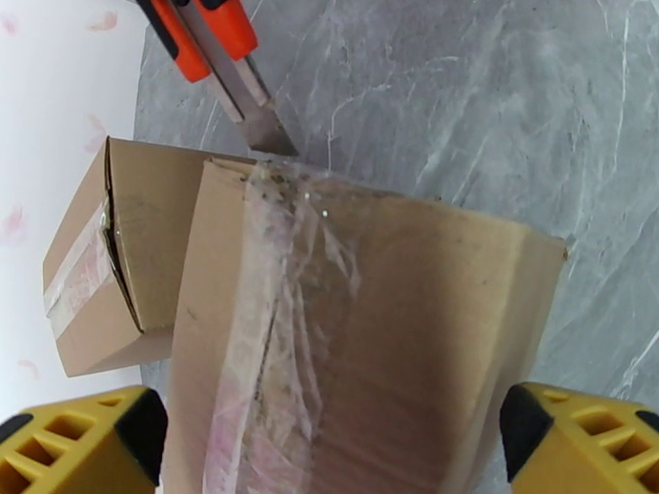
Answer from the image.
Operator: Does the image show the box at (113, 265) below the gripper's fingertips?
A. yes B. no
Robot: B. no
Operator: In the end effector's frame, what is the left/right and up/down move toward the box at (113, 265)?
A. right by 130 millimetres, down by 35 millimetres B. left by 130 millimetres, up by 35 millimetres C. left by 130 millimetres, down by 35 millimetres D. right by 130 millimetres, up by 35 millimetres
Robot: C. left by 130 millimetres, down by 35 millimetres
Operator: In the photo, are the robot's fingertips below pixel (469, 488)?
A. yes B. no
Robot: B. no
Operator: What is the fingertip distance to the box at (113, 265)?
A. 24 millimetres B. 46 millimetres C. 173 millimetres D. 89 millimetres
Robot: C. 173 millimetres
